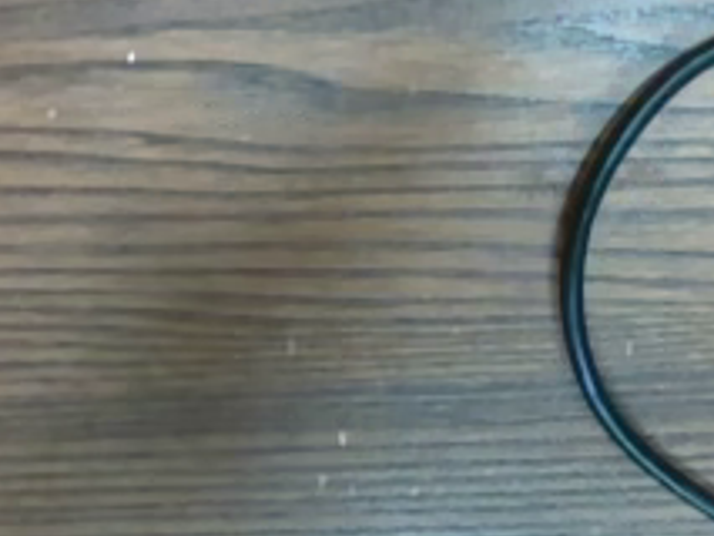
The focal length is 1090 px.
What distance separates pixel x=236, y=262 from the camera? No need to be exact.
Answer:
24cm
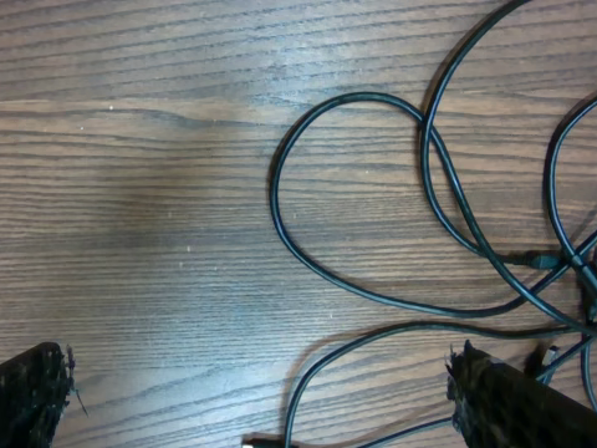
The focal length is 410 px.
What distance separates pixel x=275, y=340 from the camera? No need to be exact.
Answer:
26cm
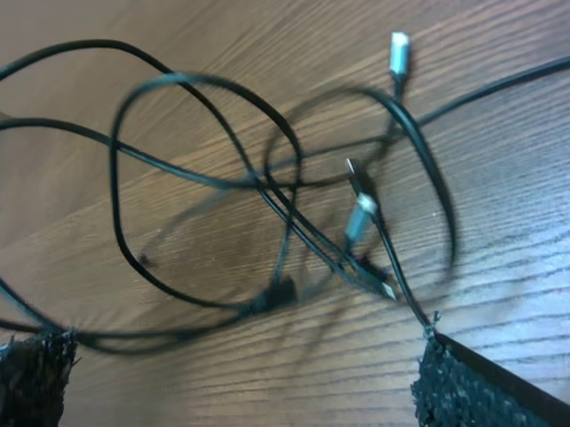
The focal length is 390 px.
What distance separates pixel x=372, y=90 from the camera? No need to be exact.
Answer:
30cm
